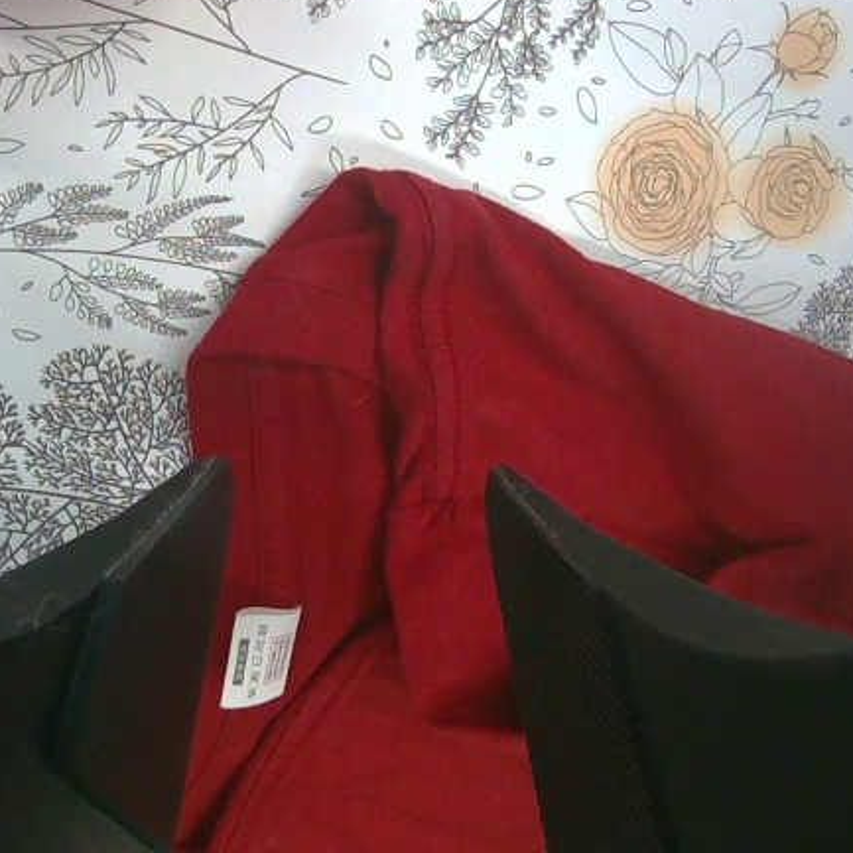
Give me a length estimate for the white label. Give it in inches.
approximately 1.0 inches
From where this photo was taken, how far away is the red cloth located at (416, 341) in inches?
approximately 7.6 inches
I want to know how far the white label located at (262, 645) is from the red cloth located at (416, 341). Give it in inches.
approximately 3.4 inches
